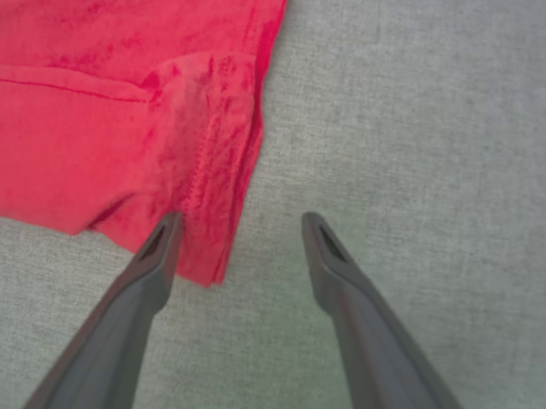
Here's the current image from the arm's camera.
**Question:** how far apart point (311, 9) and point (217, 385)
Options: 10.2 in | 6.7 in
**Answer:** 6.7 in

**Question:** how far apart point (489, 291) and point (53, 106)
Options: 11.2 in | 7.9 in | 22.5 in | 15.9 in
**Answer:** 7.9 in

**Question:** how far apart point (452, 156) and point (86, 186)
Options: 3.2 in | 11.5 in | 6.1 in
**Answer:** 6.1 in

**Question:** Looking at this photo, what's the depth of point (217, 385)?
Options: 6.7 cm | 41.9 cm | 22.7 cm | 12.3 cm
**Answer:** 12.3 cm

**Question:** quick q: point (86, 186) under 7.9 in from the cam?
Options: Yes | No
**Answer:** Yes

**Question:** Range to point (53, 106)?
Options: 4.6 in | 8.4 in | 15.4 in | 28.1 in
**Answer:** 4.6 in

